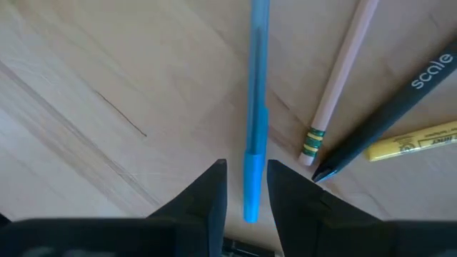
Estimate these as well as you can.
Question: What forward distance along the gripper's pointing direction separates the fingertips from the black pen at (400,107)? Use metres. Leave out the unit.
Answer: 0.005

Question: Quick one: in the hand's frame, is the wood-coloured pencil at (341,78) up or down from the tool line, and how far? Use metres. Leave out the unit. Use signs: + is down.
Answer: -0.039

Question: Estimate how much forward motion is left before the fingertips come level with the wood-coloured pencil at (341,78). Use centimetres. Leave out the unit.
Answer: 1.8

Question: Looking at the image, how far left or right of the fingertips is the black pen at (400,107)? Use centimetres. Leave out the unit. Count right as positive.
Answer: 6.8

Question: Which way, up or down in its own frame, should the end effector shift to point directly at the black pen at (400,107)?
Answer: up

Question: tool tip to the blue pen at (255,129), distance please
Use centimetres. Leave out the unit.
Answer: 1.9

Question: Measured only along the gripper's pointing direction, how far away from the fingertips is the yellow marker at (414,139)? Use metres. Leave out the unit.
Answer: 0.006

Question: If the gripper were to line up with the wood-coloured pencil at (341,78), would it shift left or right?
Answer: right

